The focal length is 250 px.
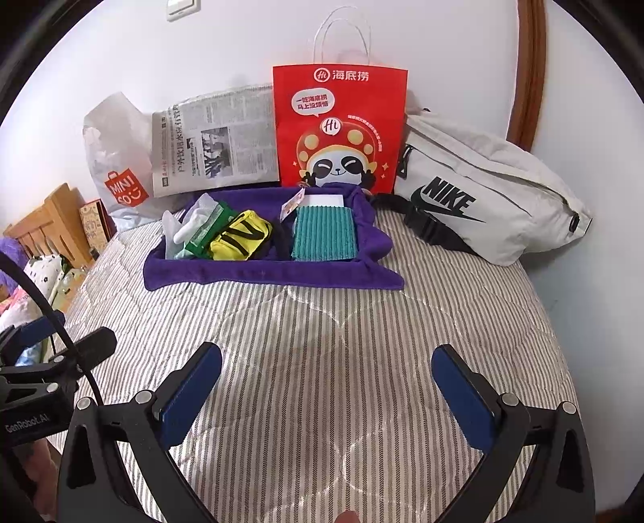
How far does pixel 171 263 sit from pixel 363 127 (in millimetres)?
390

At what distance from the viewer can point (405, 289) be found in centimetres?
33.0

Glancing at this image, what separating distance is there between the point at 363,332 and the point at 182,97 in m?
0.60

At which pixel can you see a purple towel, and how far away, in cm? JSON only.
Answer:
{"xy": [274, 274], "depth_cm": 32.3}

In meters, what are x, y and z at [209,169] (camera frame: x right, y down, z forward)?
(-0.240, -0.212, 0.433)

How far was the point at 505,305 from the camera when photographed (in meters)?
0.30

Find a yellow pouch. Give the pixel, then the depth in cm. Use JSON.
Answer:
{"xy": [242, 237], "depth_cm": 36.3}

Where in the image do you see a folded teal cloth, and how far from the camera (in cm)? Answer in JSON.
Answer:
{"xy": [324, 233], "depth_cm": 34.6}

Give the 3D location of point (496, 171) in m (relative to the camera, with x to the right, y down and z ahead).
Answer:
(0.272, -0.163, 0.303)

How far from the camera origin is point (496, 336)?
0.884 ft

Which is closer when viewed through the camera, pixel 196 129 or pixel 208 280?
pixel 208 280

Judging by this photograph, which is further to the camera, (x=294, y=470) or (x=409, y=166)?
(x=409, y=166)

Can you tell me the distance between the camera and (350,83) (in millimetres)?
325

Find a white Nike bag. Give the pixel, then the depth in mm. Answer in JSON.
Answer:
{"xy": [483, 193], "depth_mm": 323}

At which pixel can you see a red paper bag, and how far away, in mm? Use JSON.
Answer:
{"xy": [342, 129], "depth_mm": 385}

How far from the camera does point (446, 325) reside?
288 millimetres

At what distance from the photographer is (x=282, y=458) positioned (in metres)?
0.19

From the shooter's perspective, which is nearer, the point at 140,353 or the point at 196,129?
the point at 140,353

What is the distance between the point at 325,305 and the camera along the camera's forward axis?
31.3cm

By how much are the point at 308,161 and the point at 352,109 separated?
0.429 ft

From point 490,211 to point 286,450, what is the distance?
1.376 ft

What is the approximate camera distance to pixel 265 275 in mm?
325
